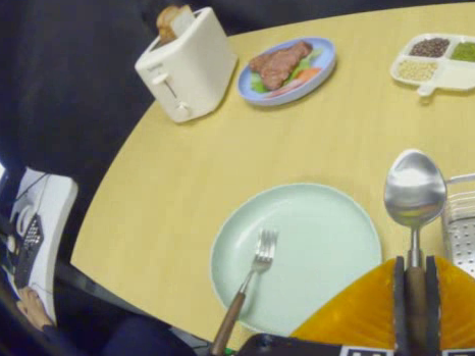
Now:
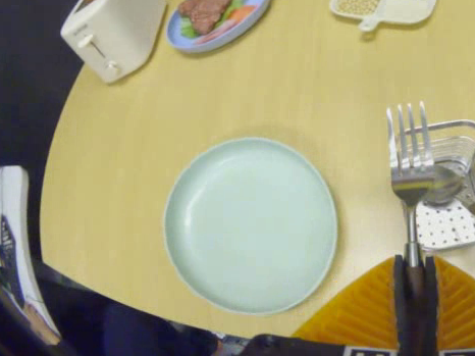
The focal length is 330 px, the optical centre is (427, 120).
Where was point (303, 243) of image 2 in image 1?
[345, 282]
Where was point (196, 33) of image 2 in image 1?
[265, 88]
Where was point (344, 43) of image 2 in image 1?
[402, 107]
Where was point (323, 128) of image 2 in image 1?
[379, 180]
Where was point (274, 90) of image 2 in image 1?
[336, 144]
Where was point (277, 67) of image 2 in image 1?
[340, 124]
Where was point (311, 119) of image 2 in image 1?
[368, 172]
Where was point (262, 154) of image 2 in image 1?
[318, 199]
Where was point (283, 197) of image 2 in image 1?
[333, 239]
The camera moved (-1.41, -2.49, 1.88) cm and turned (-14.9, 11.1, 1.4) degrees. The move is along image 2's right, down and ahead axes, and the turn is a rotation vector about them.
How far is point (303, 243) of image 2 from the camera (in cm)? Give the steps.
Match in image 1: (345, 282)
Lens distortion: too large to triangulate
Depth: about 27.7 cm
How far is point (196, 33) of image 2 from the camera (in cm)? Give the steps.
Match in image 1: (265, 88)
Lens distortion: too large to triangulate
Depth: about 43.0 cm
